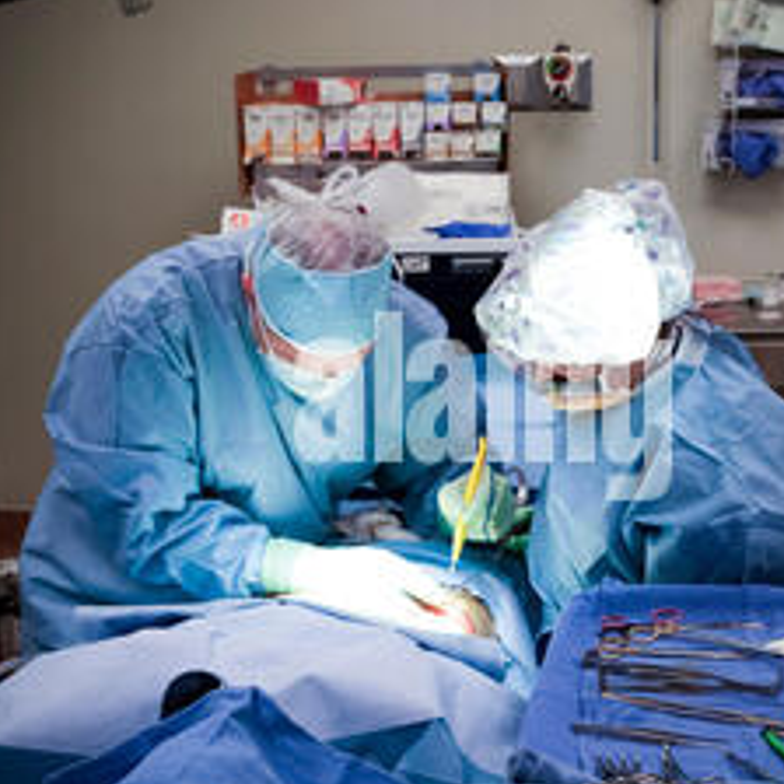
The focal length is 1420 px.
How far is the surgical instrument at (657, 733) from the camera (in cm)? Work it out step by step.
Edges: (573, 731), (725, 740)
Real span ≈ 15.7 cm
Apparent span = sqrt((725 - 573)^2 + (740 - 731)^2) = 152 px
Depth = focal length * real span / apparent span = 1420 * 15.7 / 152 = 146.7 cm
